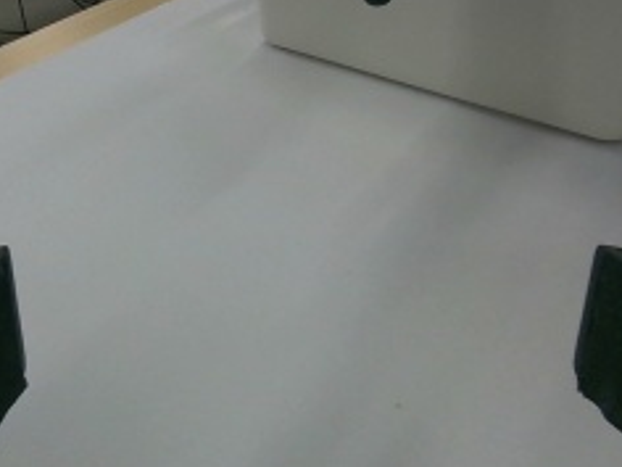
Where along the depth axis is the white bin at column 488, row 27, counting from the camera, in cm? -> 34.3cm
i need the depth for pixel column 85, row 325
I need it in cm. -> 24.0cm
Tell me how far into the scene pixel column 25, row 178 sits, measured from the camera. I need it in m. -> 0.315m
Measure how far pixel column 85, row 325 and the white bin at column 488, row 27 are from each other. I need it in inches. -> 10.9in
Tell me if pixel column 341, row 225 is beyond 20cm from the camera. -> yep
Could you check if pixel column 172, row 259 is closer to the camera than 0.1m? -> nope
